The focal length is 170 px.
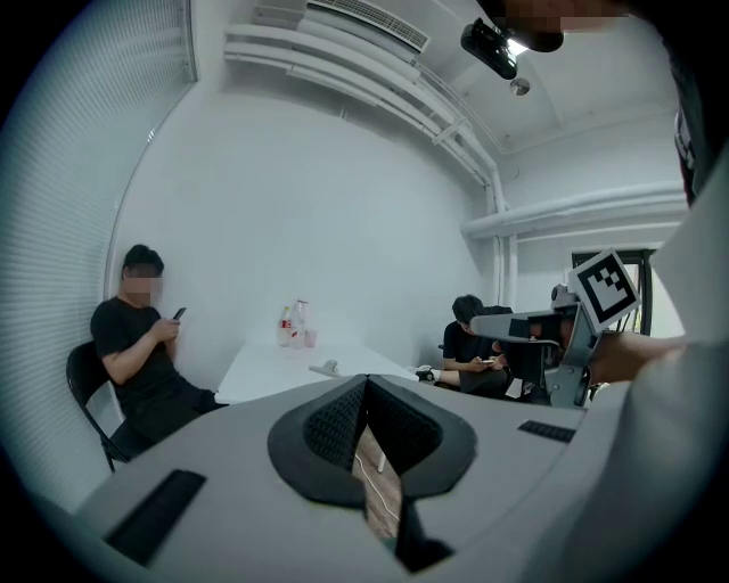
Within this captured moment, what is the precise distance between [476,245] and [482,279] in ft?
1.546

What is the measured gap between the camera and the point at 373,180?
4.163 ft

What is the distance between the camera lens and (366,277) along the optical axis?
49.58 inches

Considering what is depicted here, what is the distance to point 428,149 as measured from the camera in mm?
1616

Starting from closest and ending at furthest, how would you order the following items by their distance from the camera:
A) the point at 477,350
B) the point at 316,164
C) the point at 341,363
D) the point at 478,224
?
1. the point at 341,363
2. the point at 316,164
3. the point at 477,350
4. the point at 478,224

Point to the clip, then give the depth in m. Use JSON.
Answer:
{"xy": [332, 368], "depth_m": 0.714}

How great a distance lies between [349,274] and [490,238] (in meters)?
2.032

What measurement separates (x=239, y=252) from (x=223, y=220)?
0.740 ft

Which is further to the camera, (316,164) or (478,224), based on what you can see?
(478,224)

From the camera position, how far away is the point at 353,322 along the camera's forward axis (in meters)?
1.223

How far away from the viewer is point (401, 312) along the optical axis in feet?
4.664

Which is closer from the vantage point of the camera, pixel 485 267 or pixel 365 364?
pixel 365 364

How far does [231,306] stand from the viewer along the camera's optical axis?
85.5 centimetres

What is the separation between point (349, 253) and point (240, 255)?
27.40 inches

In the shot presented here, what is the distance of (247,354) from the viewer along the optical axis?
2.427 ft

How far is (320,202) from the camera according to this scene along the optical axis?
3.549 feet

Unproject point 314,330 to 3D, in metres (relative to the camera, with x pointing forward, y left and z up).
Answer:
(1.082, 0.332, -0.261)

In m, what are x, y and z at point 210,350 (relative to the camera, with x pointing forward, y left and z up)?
(0.788, 0.928, -0.354)
